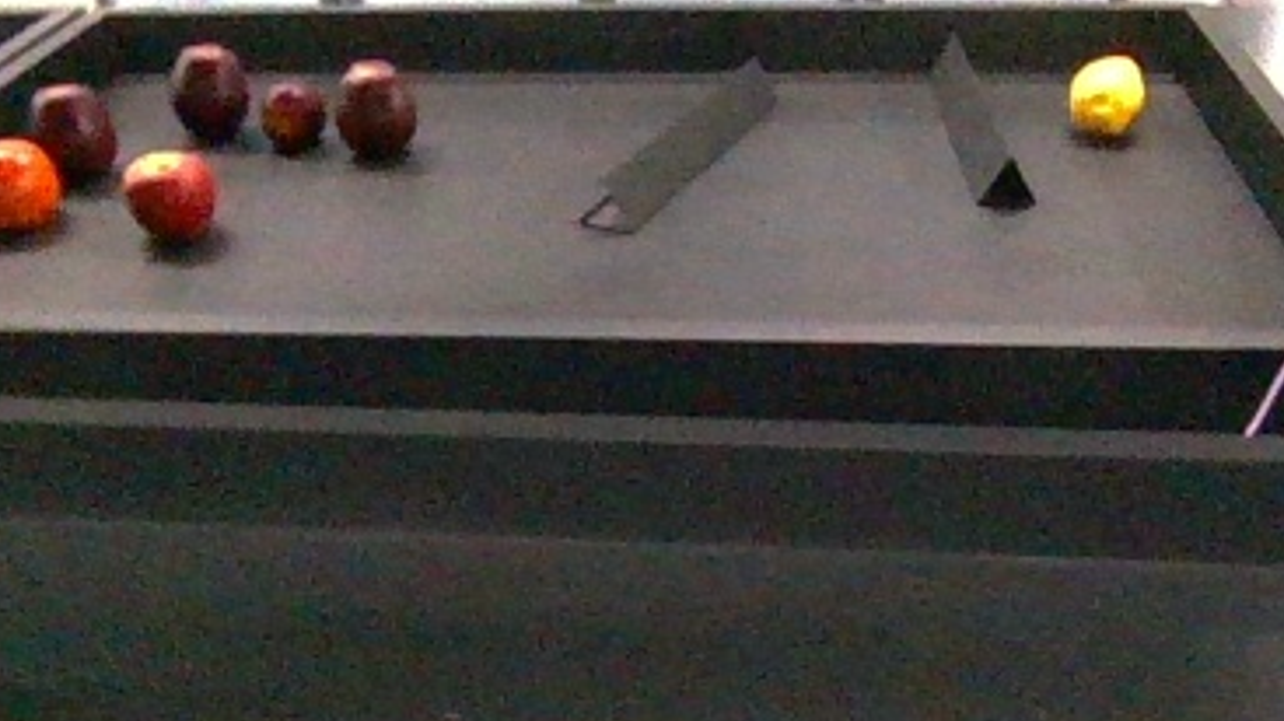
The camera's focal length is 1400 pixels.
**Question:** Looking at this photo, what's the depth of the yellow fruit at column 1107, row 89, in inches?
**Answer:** The yellow fruit at column 1107, row 89 sits about 51.1 in away.

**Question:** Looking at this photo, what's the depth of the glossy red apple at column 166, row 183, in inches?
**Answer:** The glossy red apple at column 166, row 183 sits about 44.1 in away.

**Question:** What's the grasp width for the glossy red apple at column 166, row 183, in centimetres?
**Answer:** 7.1 cm, roughly.

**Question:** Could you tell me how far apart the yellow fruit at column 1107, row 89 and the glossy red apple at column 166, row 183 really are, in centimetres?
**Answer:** ~84.2 cm

